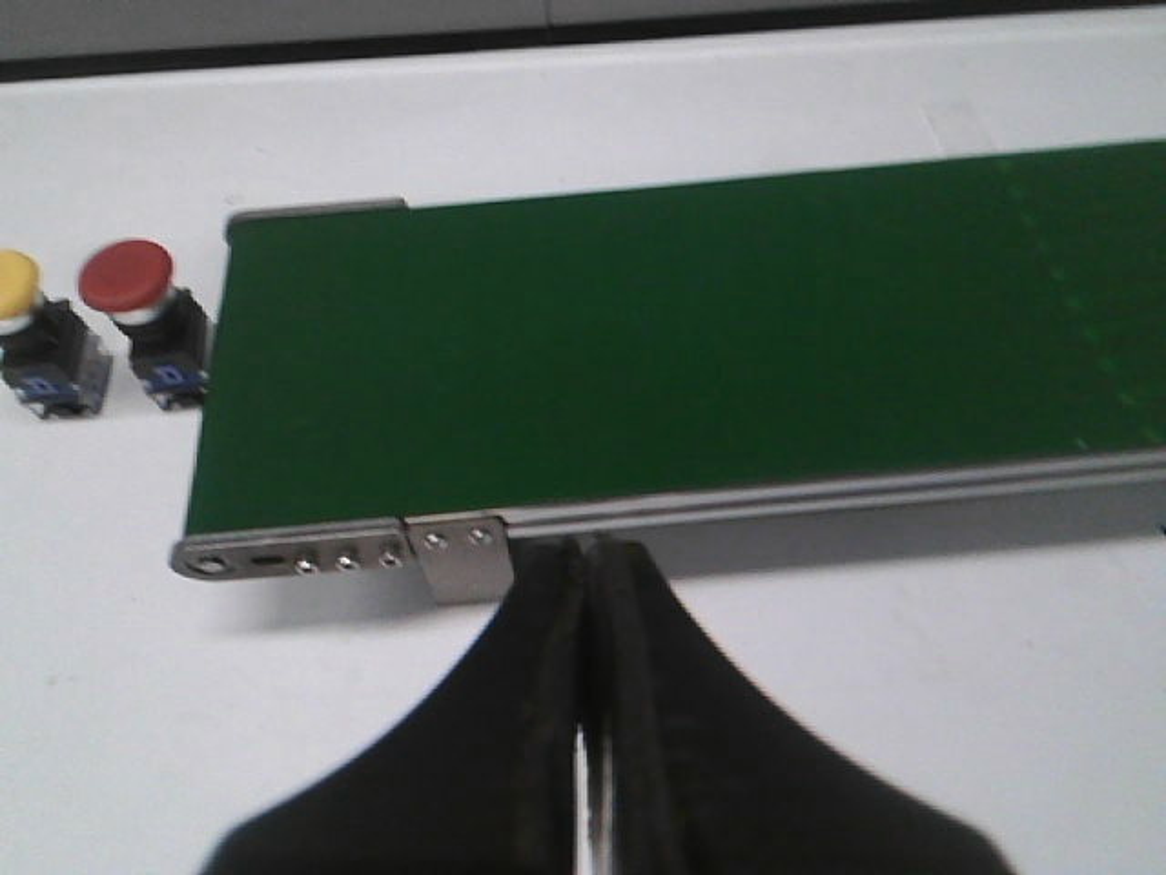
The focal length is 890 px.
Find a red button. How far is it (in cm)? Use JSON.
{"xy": [133, 277], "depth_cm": 37.1}
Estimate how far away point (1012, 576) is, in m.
0.367
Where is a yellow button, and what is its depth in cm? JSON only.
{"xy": [15, 285], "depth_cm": 37.1}
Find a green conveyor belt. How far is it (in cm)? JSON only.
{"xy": [693, 329], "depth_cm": 35.3}
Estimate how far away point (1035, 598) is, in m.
0.362
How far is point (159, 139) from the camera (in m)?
0.533
